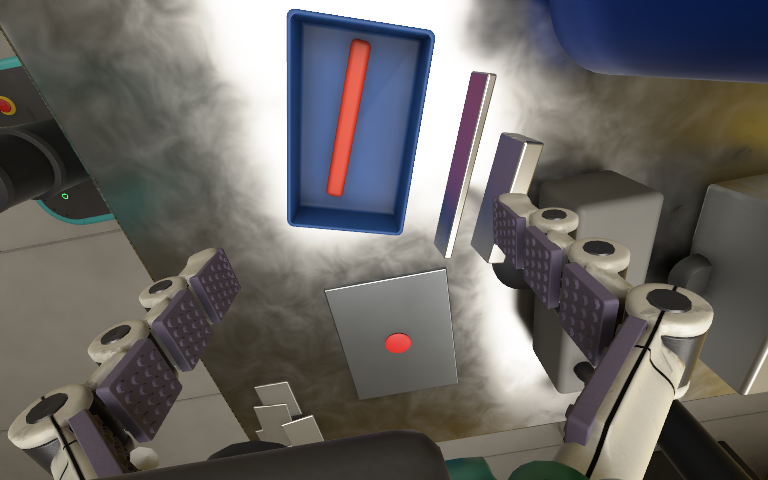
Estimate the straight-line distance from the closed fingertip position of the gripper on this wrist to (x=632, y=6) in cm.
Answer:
29.7

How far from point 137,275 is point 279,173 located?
4.603ft

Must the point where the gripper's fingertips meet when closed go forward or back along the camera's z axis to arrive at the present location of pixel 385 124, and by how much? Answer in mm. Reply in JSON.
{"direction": "forward", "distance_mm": 262}

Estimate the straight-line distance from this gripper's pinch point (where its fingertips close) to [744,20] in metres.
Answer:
0.259

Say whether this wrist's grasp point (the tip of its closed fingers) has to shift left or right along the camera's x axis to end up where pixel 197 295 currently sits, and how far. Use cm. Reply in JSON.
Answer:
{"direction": "left", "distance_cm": 6.1}

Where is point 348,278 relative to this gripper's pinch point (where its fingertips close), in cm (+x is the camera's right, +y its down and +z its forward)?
(-4.4, 5.7, 36.9)

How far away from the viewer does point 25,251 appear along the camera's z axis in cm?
138.1

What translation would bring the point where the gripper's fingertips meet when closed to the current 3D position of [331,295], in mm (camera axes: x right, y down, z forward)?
(-70, 83, 372)

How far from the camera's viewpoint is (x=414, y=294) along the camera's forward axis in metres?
0.530

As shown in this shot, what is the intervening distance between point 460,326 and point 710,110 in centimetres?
44.6

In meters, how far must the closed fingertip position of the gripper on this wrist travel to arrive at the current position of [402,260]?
0.362

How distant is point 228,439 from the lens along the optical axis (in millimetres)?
2017

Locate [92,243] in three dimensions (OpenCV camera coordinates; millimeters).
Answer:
(-1184, 14, 1382)

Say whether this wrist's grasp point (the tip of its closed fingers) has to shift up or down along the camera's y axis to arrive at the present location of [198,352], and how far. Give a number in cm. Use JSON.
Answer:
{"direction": "down", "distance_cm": 3.7}

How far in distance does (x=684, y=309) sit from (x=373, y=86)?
1.247ft

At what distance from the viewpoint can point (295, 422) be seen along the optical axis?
652 mm

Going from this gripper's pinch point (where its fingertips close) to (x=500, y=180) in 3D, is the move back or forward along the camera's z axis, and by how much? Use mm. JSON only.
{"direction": "forward", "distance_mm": 86}

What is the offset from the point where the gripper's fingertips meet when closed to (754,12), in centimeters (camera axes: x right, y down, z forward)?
(21.7, -12.9, 4.1)

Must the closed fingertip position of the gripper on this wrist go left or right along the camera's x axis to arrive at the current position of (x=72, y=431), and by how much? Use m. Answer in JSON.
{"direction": "left", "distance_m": 0.061}

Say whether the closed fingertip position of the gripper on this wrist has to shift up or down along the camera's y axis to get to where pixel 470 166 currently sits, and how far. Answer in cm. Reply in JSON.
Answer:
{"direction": "up", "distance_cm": 6.3}
